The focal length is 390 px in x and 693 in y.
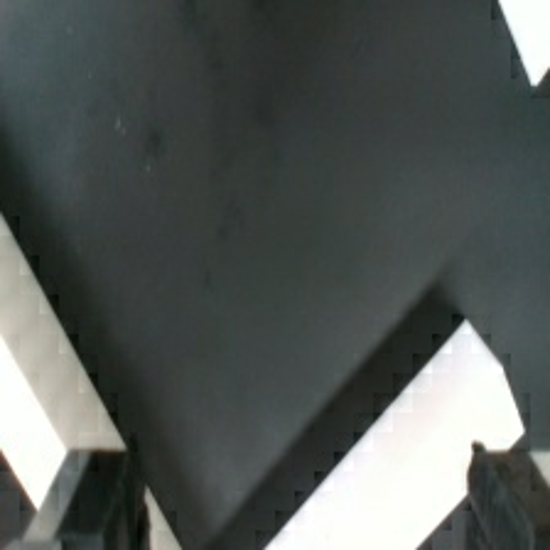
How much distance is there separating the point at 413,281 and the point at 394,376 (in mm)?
28

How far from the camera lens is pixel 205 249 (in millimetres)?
175

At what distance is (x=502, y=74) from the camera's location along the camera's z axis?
0.166m

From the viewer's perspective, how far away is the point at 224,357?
183 mm

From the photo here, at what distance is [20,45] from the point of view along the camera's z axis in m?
0.160

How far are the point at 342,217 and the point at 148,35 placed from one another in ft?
0.305

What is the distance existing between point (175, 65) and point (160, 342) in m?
0.071

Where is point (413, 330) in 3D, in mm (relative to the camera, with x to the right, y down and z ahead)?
(64, 16, 183)

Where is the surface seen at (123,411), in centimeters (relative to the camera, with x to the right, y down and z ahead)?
(-7.4, 3.8, 18.7)

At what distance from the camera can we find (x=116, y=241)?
17.4 centimetres

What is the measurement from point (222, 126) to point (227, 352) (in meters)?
0.059

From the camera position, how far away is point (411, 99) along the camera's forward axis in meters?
0.167

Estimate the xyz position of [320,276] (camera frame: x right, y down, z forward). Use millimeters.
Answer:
(19, 1, 178)

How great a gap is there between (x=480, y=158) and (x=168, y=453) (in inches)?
6.46

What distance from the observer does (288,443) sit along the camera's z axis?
19.1cm

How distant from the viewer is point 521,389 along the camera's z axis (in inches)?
7.47

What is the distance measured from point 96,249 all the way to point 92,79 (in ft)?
0.135

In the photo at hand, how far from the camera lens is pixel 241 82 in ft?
0.538
